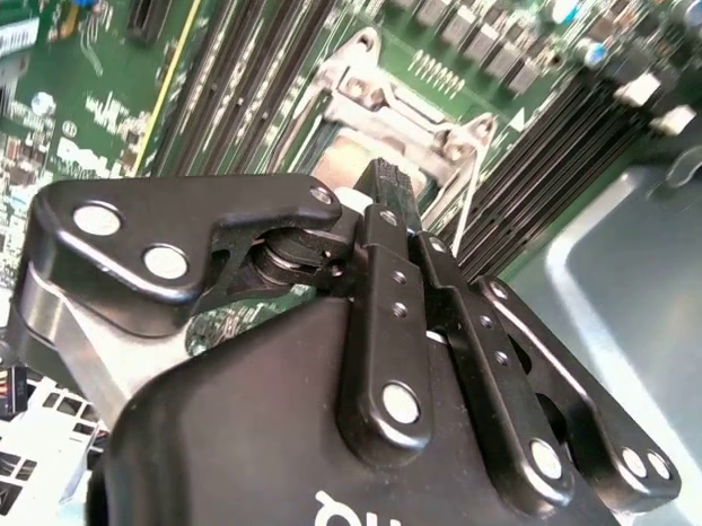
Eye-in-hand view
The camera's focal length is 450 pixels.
Q1. i need the depth for the point at column 264, row 402
Measure in inches. Format: JSON
A1. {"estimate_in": 2.5}

Q2. I need to know: is the point at column 406, row 14 over 12 inches from the camera? Format: JSON
A2. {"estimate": false}

Q3. Estimate the distance that separates the point at column 414, row 156 and the point at column 687, row 393. Measure in inches. Format: JSON
A3. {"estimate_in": 4.8}

Q4. Need to know the nearer one: the point at column 414, row 156 or the point at column 687, row 393. Format: JSON
A4. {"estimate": "point at column 687, row 393"}

Q5. Check whether the point at column 373, row 129 lies at a greater depth than the point at column 24, row 475. Format: JSON
A5. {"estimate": false}

